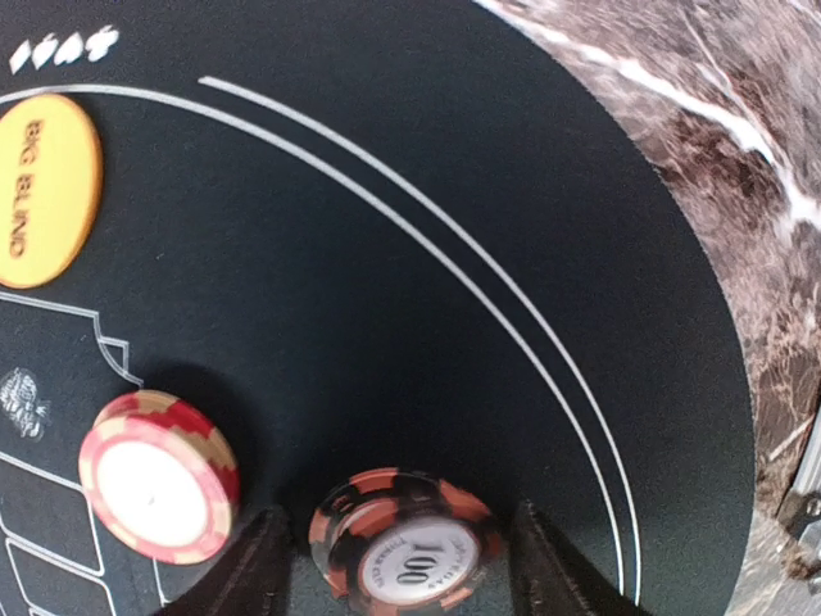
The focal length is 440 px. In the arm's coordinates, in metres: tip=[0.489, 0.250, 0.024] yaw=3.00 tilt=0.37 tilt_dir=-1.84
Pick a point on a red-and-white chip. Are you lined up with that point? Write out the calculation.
Red-and-white chip: pixel (157, 478)
Where the gripper would land: (400, 531)
Error right in the image ≈ -0.053 m
Error up in the image ≈ 0.017 m
Image right, in the arm's axes = (cos(yaw), sin(yaw)) = (cos(3.00), sin(3.00)) = (-0.990, 0.141)
Image up, in the arm's axes = (-sin(yaw), cos(yaw)) = (-0.141, -0.990)
Move = error right × image right + error up × image up = -0.053 × (-0.990, 0.141) + 0.017 × (-0.141, -0.990) = (0.050, -0.024) m
New position = tip + move = (0.489, 0.250) + (0.050, -0.024) = (0.539, 0.226) m
Distance to move = √(0.050² + (-0.024)²) = 0.055 m
Lined up (within 0.02 m)? 0.055 ≥ 0.02, so no
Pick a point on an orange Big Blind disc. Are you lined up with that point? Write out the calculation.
Orange Big Blind disc: pixel (45, 193)
Where the gripper would land: (400, 531)
Error right in the image ≈ -0.086 m
Error up in the image ≈ 0.082 m
Image right, in the arm's axes = (cos(yaw), sin(yaw)) = (cos(3.00), sin(3.00)) = (-0.990, 0.141)
Image up, in the arm's axes = (-sin(yaw), cos(yaw)) = (-0.141, -0.990)
Move = error right × image right + error up × image up = -0.086 × (-0.990, 0.141) + 0.082 × (-0.141, -0.990) = (0.074, -0.093) m
New position = tip + move = (0.489, 0.250) + (0.074, -0.093) = (0.563, 0.157) m
Distance to move = √(0.074² + (-0.093)²) = 0.119 m
Lined up (within 0.02 m)? 0.119 ≥ 0.02, so no
